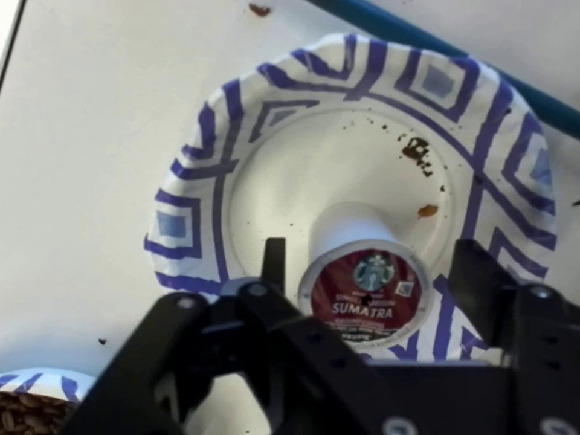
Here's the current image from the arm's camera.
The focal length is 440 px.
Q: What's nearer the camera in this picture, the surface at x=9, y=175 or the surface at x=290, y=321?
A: the surface at x=290, y=321
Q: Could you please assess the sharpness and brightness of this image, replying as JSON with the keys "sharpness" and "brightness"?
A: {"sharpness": "slightly soft", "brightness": "bright"}
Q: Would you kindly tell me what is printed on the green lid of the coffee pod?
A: The pod's lid is actually dark red rather than green, and it reads "Sumatra" beneath a round logo.
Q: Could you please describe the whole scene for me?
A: A black gripper is positioned over a white paper bowl with a blue geometric pattern, which holds a single coffee pod and some brown crumbs. The bowl sits on a pale surface with a teal strip behind it. Part of another bowl, filled with coffee beans, is visible at the lower left.
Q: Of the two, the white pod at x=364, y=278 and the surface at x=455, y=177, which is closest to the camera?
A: the white pod at x=364, y=278
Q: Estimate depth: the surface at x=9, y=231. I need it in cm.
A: 19.6 centimetres
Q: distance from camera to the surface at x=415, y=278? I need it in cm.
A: 15.9 centimetres
